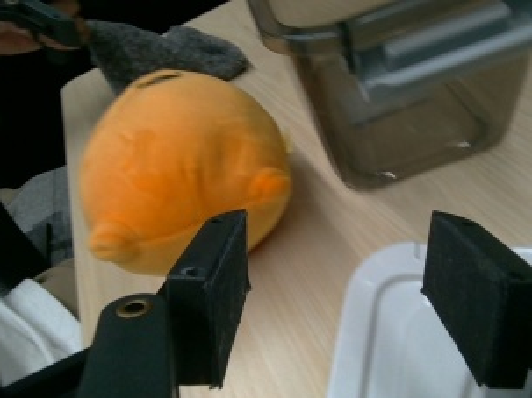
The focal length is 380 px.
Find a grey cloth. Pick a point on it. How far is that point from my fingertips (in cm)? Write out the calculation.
Where the fingertips would meet: pixel (330, 232), depth ≈ 11.2 cm
Grey cloth: pixel (134, 51), depth ≈ 40.9 cm
Forward = object depth − fingertip depth = 40.9 − 11.2 = 29.7 cm
Right of the fingertips ≈ -18.7 cm
Down from the fingertips ≈ -17.8 cm
Straight-line distance = √(forward² + right² + down²) = √(29.7² + (-18.7)² + (-17.8)²) = 39.4 cm
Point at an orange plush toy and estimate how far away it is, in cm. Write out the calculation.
Position in the image: (185, 155)
Opposite edges: (80, 185), (287, 152)
Size in pixels = √((287 − 80)² + (185 − 152)²) = 210 px
True size ≈ 11.8 cm
Depth = focal length × true size ÷ size in pixels = 380 × 11.8 ÷ 210 = 21.4 cm
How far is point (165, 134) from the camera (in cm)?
19.9
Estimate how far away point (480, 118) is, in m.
0.239
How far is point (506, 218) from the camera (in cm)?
23.0
